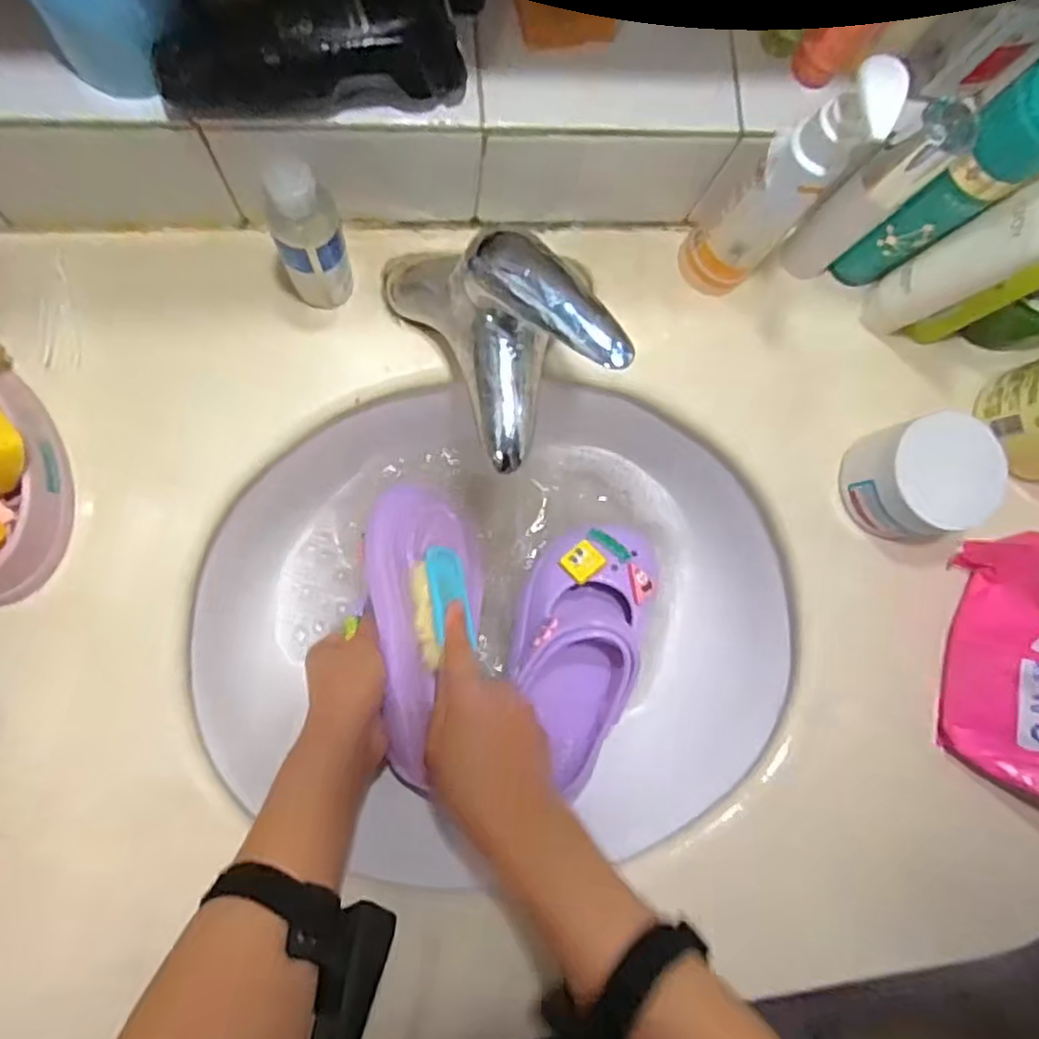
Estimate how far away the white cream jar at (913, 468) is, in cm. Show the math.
Opposite edges: (837, 479), (1008, 479)
Real size ≈ 11.7 cm
Apparent size = 1008 − 837 = 171 px
Focal length ≈ 680 px
Depth = focal length × real size ÷ apparent size = 680 × 11.7 ÷ 171 = 46.5 cm
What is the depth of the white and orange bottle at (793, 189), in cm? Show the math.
Opposite edges: (903, 65), (686, 282)
Real size ≈ 18.0 cm
Apparent size = √((903 − 686)² + (282 − 65)²) = 307 px
Depth = focal length × real size ÷ apparent size = 680 × 18.0 ÷ 307 = 39.9 cm
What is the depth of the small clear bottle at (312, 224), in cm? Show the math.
Opposite edges: (281, 157), (332, 309)
Real size ≈ 9.2 cm
Apparent size = √((332 − 281)² + (309 − 157)²) = 160 px
Depth = focal length × real size ÷ apparent size = 680 × 9.2 ÷ 160 = 39.1 cm
